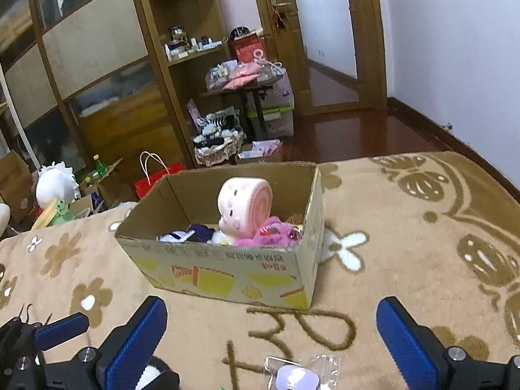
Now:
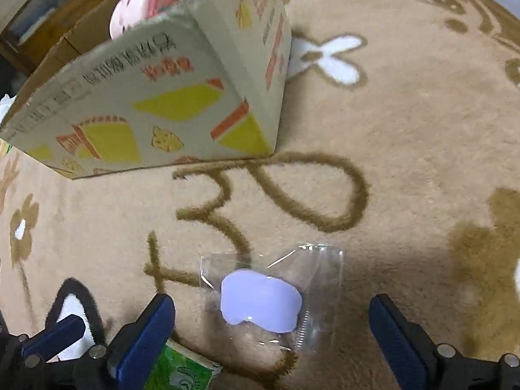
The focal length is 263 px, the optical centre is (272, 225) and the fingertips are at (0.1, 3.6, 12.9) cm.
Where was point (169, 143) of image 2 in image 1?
[253, 294]
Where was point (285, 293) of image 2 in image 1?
[312, 376]
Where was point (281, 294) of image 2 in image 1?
[309, 376]
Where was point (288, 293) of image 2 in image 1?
[313, 376]
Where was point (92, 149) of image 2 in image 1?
[196, 280]
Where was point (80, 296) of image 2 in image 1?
[161, 368]
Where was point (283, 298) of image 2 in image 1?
[310, 379]
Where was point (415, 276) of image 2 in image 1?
[377, 373]
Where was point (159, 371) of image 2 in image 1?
out of view
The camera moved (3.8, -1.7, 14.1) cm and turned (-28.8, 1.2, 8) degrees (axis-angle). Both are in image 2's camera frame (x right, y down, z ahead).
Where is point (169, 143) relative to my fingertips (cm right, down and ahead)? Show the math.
Same point in image 1: (253, 294)
Lens distortion: too large to triangulate
Estimated depth ≈ 15.1 cm
Right of the camera ≈ -6.5 cm
Down from the camera ≈ -5.1 cm
Offset = (right, down, depth) - fingertips = (-6.5, -5.1, 15.1) - (0.1, 3.6, 12.9) = (-6.6, -8.7, 2.2) cm
Would closing now pinch that exact spot? no
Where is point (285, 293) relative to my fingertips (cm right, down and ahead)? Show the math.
Same point in image 1: (312, 376)
Lens distortion: too large to triangulate
Estimated depth ≈ 12.4 cm
Right of the camera = (x - centre x) · depth / focal length = (285 - 272) · 12.4 / 263 = 0.6 cm
Down from the camera = (y - centre y) · depth / focal length = (293 - 225) · 12.4 / 263 = 3.2 cm
Offset = (right, down, depth) - fingertips = (0.6, 3.2, 12.4) - (0.1, 3.6, 12.9) = (0.5, -0.4, -0.5) cm
Would closing now pinch that exact spot? yes
